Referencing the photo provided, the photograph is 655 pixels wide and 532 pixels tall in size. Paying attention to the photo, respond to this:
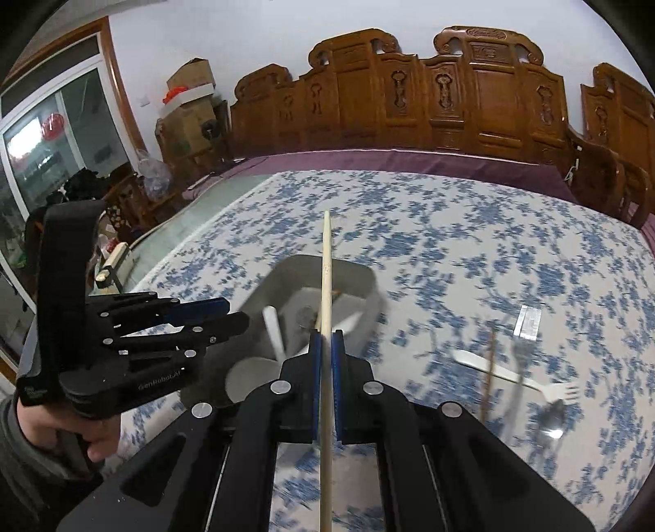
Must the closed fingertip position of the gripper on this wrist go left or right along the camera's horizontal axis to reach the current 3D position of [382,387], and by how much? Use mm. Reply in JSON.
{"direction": "right", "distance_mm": 18}

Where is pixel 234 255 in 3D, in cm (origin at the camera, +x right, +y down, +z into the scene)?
(-16.6, -3.8, 43.6)

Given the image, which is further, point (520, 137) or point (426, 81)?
point (426, 81)

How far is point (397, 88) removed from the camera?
921mm

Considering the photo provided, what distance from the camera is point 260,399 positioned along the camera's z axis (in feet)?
0.237

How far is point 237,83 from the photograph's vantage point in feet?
4.493

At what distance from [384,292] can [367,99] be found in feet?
3.855

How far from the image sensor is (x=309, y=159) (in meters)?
1.182

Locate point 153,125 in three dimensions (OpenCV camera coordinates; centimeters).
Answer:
(-144.5, -126.3, 145.7)

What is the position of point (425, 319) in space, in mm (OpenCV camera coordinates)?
(106, 46, 252)

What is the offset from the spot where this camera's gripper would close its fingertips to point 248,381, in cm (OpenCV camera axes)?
(-7.3, 6.2, 8.3)

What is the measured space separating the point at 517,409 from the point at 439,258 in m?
0.217

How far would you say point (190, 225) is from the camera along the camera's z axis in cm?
62.3

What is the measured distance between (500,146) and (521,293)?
953 millimetres

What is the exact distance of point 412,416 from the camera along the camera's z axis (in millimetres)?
65

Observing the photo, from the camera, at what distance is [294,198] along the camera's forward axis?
22.13 inches

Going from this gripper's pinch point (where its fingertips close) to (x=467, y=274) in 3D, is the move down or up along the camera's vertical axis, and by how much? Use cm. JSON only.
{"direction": "up", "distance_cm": 3.9}

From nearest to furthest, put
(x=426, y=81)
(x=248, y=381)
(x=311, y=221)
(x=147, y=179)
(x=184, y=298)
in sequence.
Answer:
(x=248, y=381)
(x=184, y=298)
(x=311, y=221)
(x=426, y=81)
(x=147, y=179)

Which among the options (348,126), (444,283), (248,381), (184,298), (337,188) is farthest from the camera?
(348,126)

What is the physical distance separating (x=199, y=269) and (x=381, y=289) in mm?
333

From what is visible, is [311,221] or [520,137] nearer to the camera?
[311,221]

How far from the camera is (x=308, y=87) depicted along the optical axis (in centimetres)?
115.3

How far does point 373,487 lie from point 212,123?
1.949m

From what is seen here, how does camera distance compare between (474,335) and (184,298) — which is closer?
(474,335)

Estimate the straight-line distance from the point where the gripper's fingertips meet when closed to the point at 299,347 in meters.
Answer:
0.140

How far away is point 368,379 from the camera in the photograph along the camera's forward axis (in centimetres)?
8.7

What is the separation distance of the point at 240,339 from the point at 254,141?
1711 millimetres
